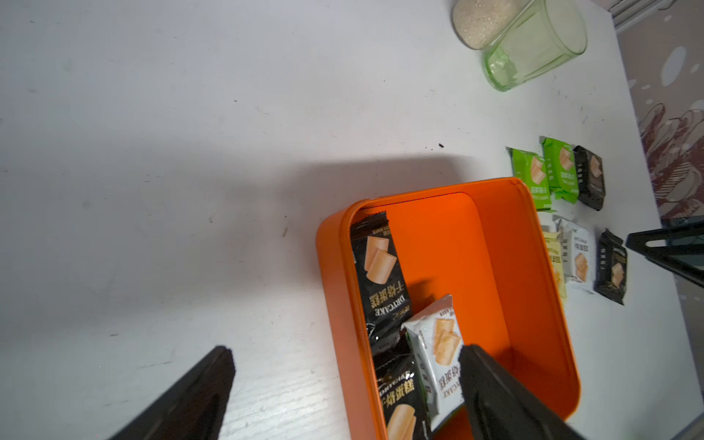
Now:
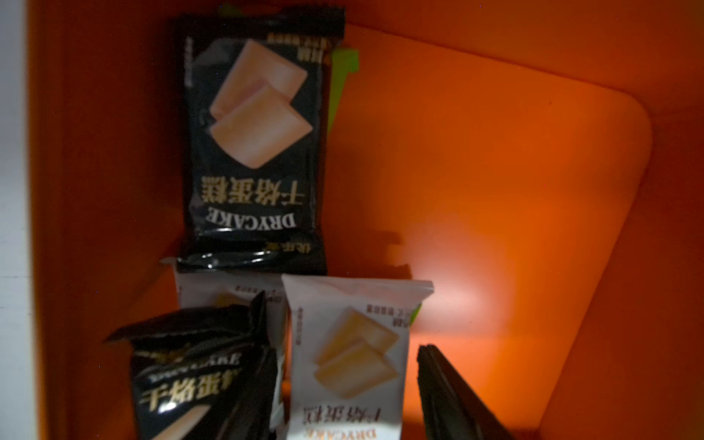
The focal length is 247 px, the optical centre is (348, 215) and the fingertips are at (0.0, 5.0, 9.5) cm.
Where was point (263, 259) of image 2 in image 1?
[395, 322]
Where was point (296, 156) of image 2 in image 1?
[395, 271]
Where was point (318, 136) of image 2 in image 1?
[398, 260]
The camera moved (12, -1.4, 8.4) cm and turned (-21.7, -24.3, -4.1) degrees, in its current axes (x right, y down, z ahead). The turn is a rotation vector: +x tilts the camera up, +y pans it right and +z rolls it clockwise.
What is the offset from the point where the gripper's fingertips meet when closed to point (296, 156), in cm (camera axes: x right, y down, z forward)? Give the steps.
Match in image 1: (395, 271)
Lens distortion: small
With the camera's turn undone = (395, 271) rotated by (21.7, 24.3, 4.1) degrees = (519, 184)
Shift in x = 519 - 296 = 223 px
Pixels from centre = 519 - 348 = 171 px
Depth = (focal length * move right - pixels from centre * move ahead) / shift = (247 * 12 - 171 * 8.4) / 223 = (2964 - 1436.4) / 223 = 1527.6 / 223 = 6.9 cm
Right of the camera = (x - centre x) * depth / focal length = (296 - 348) * 6.9 / 247 = -1.5 cm
Down from the camera = (y - centre y) * depth / focal length = (156 - 215) * 6.9 / 247 = -1.6 cm
From the fingertips = (right, down, depth) - fingertips = (-1.5, -1.6, 6.9) - (0.0, 5.0, 9.5) = (-1.5, -6.6, -2.6) cm
Is that point where the fingertips would close? no
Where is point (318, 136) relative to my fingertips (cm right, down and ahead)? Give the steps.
Match in image 1: (398, 260)
Lens distortion: small
With the camera's turn undone = (398, 260) rotated by (21.7, 24.3, 4.1) degrees = (526, 172)
Shift in x = 526 - 318 = 208 px
Pixels from centre = 526 - 348 = 178 px
Depth = (focal length * move right - pixels from centre * move ahead) / shift = (247 * 12 - 178 * 8.4) / 208 = (2964 - 1495.2) / 208 = 1468.8 / 208 = 7.1 cm
Right of the camera ~ -0.9 cm
Down from the camera ~ -2.1 cm
From the fingertips = (right, down, depth) - fingertips = (-0.9, -2.1, 7.1) - (0.0, 5.0, 9.5) = (-0.9, -7.1, -2.4) cm
Is that point where the fingertips would close? no
